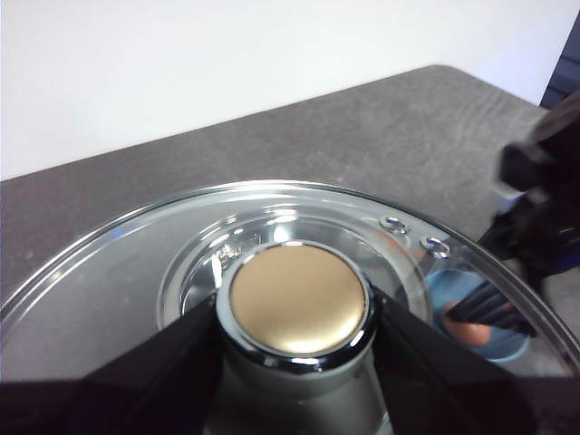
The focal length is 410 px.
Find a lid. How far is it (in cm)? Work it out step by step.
Pixel: (118, 285)
Opposite edges: (27, 281), (514, 277)
Apparent span = √((514 - 27)² + (281 - 277)²) = 487 px
Actual span ≈ 19.7 cm
Depth = focal length × actual span / apparent span = 410 × 19.7 / 487 = 16.6 cm
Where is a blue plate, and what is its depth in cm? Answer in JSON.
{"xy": [449, 285], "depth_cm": 17.7}
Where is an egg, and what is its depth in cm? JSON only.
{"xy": [476, 331], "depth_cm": 17.3}
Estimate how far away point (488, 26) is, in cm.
109.0
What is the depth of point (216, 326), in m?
0.109
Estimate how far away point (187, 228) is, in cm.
18.8
